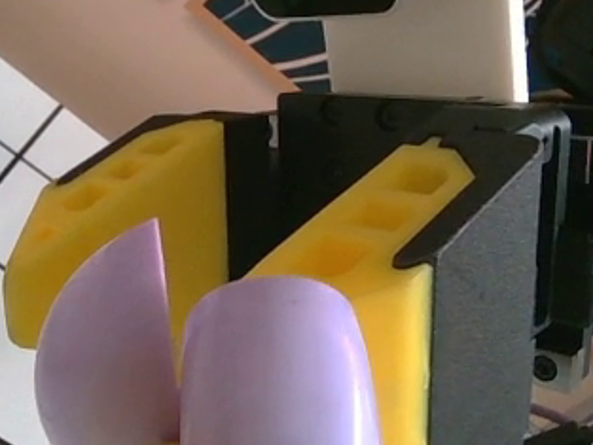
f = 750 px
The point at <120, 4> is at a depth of 60 cm.
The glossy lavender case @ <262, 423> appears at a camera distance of 7 cm.
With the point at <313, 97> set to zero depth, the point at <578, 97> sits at 3 cm.
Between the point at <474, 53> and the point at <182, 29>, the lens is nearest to the point at <474, 53>.
